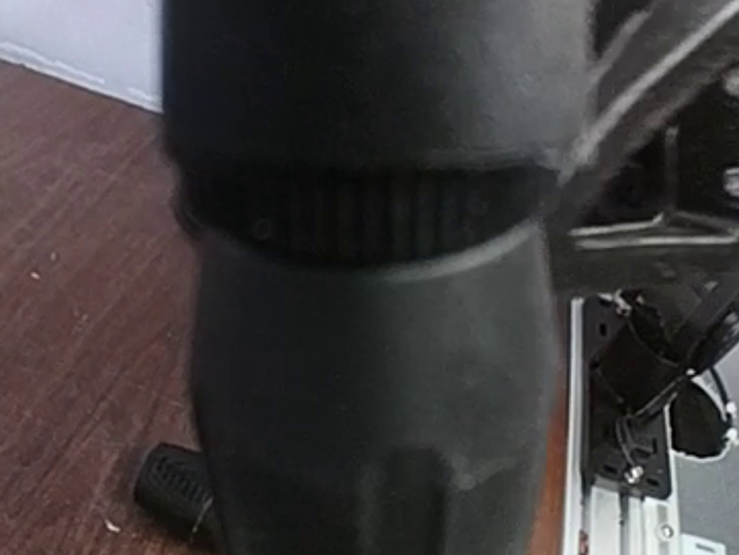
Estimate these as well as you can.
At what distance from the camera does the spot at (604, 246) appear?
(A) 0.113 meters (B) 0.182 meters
A
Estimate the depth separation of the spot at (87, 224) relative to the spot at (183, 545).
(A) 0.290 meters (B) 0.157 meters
B
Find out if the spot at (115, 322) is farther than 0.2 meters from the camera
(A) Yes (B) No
A
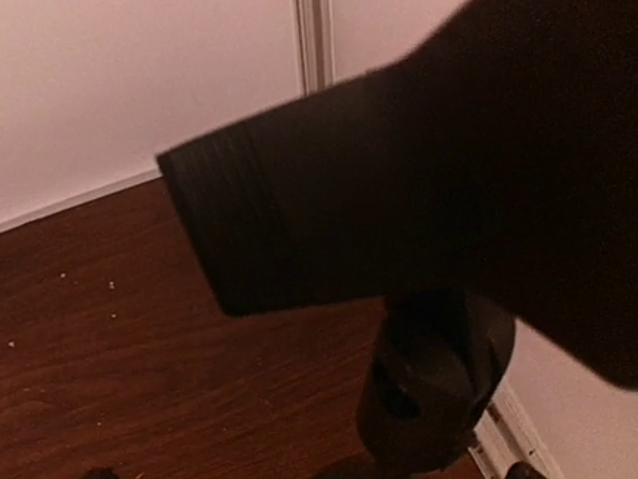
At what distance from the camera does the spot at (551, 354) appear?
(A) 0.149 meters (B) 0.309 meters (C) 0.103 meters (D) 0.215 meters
B
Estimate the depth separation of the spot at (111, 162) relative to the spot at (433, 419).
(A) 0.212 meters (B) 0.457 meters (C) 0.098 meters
B
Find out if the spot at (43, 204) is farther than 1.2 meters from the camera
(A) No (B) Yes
A
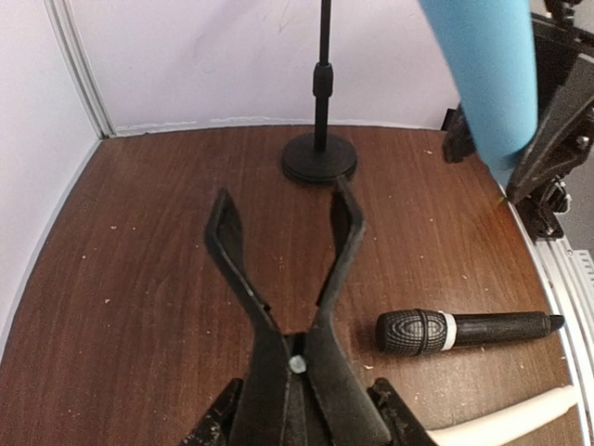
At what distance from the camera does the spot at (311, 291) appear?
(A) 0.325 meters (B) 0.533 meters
A
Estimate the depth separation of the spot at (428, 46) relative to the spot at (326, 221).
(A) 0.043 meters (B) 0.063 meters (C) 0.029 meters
B
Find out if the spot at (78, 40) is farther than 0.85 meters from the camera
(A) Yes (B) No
B
